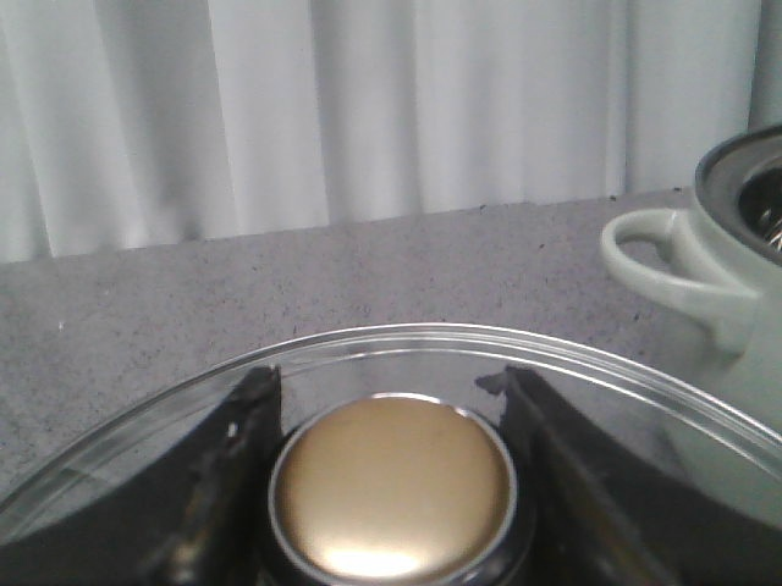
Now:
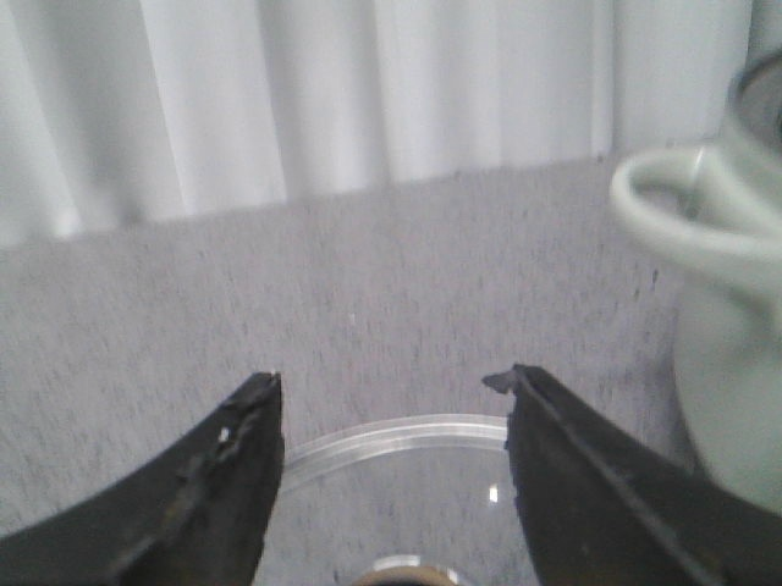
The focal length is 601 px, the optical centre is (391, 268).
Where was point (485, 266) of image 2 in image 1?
[504, 291]
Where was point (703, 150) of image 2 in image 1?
[675, 213]
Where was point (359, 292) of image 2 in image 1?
[394, 308]
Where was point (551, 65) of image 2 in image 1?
[571, 114]
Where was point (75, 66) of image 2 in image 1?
[154, 100]
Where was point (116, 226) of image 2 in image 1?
[179, 242]
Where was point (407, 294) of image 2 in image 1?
[435, 312]
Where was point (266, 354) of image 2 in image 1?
[314, 356]
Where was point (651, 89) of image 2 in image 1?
[662, 138]
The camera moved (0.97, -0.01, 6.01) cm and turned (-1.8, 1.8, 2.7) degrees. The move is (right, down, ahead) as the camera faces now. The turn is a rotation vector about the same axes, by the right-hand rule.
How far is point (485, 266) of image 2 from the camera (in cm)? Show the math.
In image 1: (504, 291)
Lens distortion: small
With the camera's turn undone = (504, 291) rotated by (1.8, -1.8, -2.7) degrees = (485, 267)
Disparity in y = 267 - 266 = 1 px, too small to triangulate
Estimated depth ≈ 40.1 cm
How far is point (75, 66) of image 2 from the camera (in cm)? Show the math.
In image 1: (154, 100)
Lens distortion: small
With the camera's turn undone = (154, 100) rotated by (1.8, -1.8, -2.7) degrees = (121, 89)
Disparity in x = 121 - 75 = 46 px
Pixels from centre = 121 - 391 = -270 px
Depth = (focal length * move right - pixels from centre * move ahead) / disparity = (601 * 0.97 - (-270) * 6.01) / 46 = (582.97 - (-1622.7)) / 46 = 2205.67 / 46 = 47.9 cm
